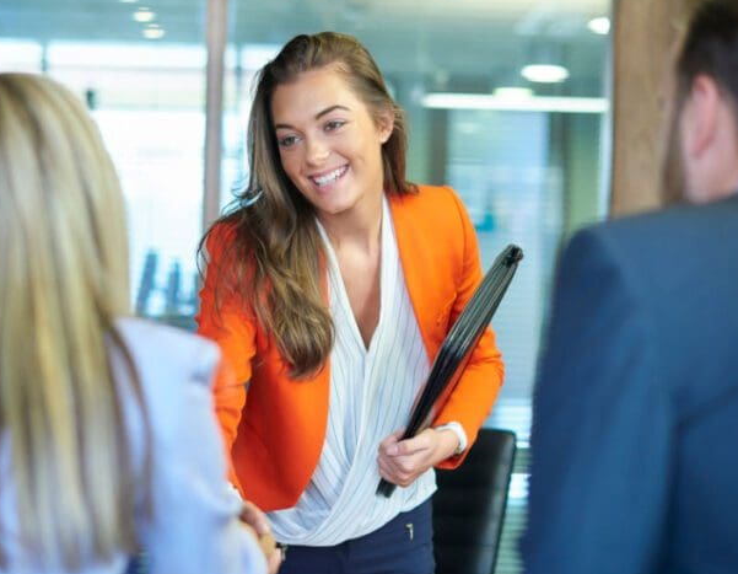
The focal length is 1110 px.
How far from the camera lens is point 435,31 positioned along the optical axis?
3695 millimetres

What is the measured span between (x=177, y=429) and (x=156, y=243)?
100 inches

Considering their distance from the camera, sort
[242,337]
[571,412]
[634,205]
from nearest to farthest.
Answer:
[571,412], [242,337], [634,205]

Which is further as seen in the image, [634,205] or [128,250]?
[634,205]

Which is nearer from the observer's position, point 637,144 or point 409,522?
point 409,522

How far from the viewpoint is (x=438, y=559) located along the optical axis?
281 cm

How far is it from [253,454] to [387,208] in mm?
610

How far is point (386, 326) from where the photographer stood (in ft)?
7.56

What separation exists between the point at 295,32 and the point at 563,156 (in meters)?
0.98

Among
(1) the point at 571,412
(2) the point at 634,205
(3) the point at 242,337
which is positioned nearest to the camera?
(1) the point at 571,412

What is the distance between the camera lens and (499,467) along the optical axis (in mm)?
2822

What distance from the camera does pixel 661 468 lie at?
102 cm

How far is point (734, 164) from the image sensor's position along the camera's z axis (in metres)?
1.14

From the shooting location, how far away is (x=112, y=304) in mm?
1152

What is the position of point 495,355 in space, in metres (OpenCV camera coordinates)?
(0.29, 0.16, 2.53)

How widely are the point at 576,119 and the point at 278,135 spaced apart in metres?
1.68

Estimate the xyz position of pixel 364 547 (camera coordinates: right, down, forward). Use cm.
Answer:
(-1, 52, 224)

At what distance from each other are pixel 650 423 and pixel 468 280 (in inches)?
59.0

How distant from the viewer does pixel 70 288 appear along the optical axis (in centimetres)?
112

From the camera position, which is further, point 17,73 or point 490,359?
point 490,359

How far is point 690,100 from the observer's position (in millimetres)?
1160

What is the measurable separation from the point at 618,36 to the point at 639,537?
2.88 metres

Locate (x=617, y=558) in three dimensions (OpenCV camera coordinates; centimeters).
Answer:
(23, 25, 104)
